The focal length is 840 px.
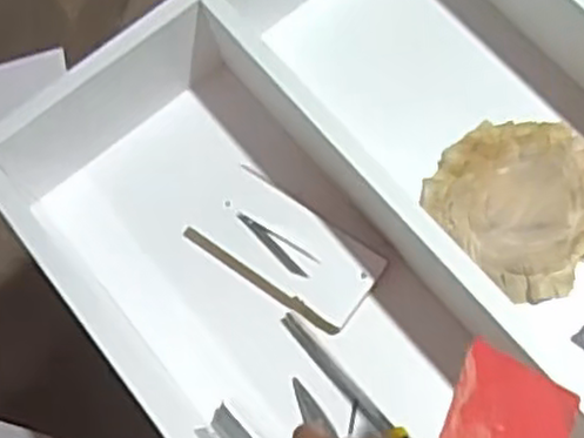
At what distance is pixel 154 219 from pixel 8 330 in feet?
1.595

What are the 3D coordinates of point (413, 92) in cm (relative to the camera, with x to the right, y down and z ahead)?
(13.0, -13.5, 90.2)

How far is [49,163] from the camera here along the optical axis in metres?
0.857

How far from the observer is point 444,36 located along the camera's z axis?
92.5 cm

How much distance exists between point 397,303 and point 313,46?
0.303m

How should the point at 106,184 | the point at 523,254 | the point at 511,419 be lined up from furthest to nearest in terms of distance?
the point at 106,184
the point at 523,254
the point at 511,419

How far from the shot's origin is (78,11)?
1.559 m

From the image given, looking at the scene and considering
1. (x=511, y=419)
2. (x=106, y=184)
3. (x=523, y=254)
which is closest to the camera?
(x=511, y=419)

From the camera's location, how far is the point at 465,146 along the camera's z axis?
855 mm

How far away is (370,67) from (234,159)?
181 mm

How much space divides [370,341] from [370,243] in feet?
0.313

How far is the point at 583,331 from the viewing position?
2.533 ft

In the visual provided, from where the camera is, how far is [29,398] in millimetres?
1236

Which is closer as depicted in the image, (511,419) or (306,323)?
(511,419)

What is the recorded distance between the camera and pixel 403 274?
796 millimetres

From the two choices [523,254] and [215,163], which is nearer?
[523,254]

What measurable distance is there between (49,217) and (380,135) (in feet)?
1.118

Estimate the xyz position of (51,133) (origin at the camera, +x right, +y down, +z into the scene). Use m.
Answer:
(-0.233, -0.083, 0.846)

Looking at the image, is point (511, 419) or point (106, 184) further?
point (106, 184)

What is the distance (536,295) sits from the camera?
784 millimetres

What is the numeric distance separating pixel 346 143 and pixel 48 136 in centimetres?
29.9

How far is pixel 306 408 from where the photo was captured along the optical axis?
0.785 metres

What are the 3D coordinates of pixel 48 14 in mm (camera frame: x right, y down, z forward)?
(-430, -361, 1557)
